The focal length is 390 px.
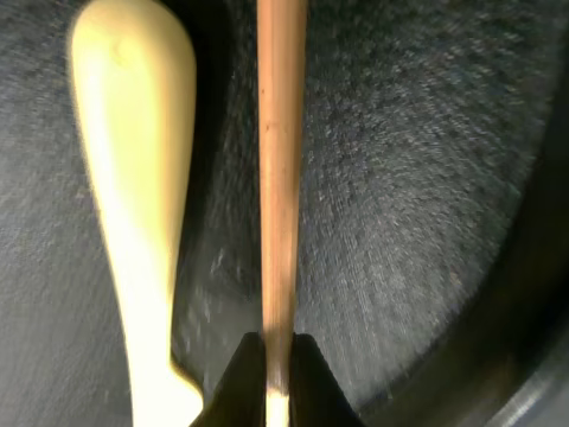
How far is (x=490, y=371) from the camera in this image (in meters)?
0.116

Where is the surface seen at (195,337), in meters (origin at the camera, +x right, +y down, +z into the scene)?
(-0.026, 0.036, 0.111)

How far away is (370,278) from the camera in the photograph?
0.338ft

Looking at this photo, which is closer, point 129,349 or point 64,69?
point 64,69

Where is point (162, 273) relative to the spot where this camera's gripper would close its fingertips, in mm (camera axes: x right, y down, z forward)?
(-29, -19, 4)

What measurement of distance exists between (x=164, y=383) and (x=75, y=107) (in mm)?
82

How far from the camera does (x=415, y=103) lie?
0.081 metres

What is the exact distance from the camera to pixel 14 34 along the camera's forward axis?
0.076 metres

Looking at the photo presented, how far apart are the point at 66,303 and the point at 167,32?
0.084 meters

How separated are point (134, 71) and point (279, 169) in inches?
1.36

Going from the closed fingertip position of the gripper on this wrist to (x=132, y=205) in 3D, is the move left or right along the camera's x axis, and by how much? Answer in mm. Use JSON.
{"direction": "left", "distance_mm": 34}

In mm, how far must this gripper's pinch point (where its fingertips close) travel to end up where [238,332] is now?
19

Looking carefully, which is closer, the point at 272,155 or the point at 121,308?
the point at 272,155

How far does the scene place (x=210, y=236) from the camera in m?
0.098

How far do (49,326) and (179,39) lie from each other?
0.318 ft

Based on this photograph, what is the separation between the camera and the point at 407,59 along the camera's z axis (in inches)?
3.01

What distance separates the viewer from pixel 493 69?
7.8 centimetres

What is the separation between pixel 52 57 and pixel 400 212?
8.4 centimetres

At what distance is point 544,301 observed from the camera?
0.341 feet

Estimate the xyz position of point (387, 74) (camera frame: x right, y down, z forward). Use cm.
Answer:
(2.1, -2.8, 7.8)

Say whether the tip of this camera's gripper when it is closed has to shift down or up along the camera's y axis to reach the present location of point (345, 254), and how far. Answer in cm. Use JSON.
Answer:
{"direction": "up", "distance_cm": 2.4}

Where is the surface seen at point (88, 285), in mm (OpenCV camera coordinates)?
(-56, 21, 109)

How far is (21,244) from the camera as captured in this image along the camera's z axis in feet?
0.339

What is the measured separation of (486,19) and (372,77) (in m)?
0.023

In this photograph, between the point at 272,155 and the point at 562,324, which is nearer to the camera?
the point at 272,155
